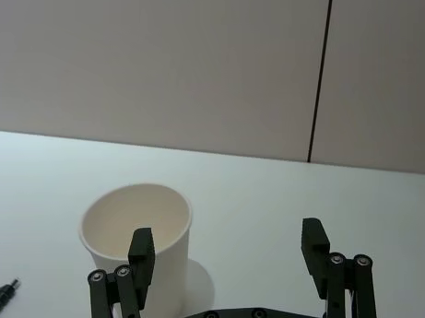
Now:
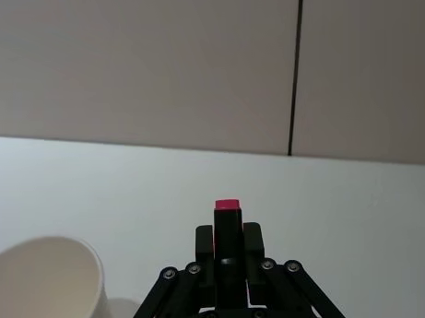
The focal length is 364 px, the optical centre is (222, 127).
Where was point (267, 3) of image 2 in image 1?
[306, 76]
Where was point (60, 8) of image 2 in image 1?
[144, 69]
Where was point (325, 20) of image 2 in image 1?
[349, 92]
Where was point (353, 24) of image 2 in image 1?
[371, 96]
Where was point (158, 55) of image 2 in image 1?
[214, 111]
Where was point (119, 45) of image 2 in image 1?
[184, 101]
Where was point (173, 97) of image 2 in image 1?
[221, 147]
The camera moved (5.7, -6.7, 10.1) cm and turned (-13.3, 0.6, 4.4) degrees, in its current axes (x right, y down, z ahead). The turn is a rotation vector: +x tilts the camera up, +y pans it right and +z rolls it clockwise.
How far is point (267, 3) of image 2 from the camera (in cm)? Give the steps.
Match in image 1: (306, 76)
Lens distortion: small
Without the rotation = (306, 76) rotated by (13.3, -0.6, -4.4) degrees = (299, -21)
Disparity in x = 299 - 267 = 32 px
Pixels from centre = 299 - 222 = 77 px
Depth = (focal length * move right - pixels from centre * move ahead) / disparity = (364 * 5.7 - 77 * 10.1) / 32 = (2074.8 - 777.7) / 32 = 1297.1 / 32 = 40.5 cm
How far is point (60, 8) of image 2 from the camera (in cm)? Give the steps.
Match in image 1: (144, 69)
Lens distortion: small
Without the rotation = (144, 69) rotated by (13.3, -0.6, -4.4) degrees = (127, -16)
Disparity in x = 127 - 60 = 67 px
Pixels from centre = 127 - 222 = -95 px
Depth = (focal length * move right - pixels from centre * move ahead) / disparity = (364 * 5.7 - (-95) * 10.1) / 67 = (2074.8 - (-959.5)) / 67 = 3034.3 / 67 = 45.3 cm
